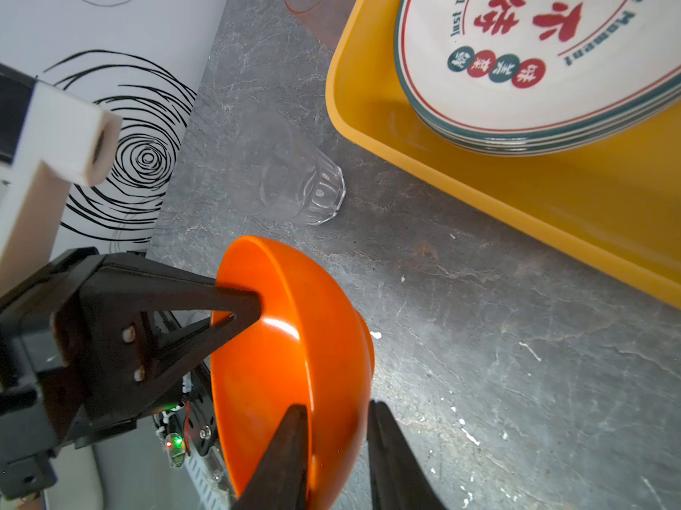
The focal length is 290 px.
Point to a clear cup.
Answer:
[291,181]

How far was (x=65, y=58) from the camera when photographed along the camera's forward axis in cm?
41.2

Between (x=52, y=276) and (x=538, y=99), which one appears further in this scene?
(x=538, y=99)

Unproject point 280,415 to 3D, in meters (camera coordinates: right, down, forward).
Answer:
(-0.033, 0.081, 0.154)

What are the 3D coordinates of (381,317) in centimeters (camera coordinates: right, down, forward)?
(3.7, 5.3, 26.0)

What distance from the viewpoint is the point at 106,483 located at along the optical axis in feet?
1.769

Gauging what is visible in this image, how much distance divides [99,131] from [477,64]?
0.754ft

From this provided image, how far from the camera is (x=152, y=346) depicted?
0.509 ft

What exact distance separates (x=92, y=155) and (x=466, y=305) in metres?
0.236

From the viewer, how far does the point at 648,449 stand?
6.43 inches

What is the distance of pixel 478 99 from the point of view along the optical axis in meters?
0.199

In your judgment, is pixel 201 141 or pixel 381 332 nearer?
pixel 381 332

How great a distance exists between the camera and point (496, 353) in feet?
0.683

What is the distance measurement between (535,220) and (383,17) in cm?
19.5

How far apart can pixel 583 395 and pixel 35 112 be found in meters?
0.303

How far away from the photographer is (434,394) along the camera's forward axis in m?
0.229

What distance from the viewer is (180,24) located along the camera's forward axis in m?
0.486

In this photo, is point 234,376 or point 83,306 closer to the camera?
point 83,306
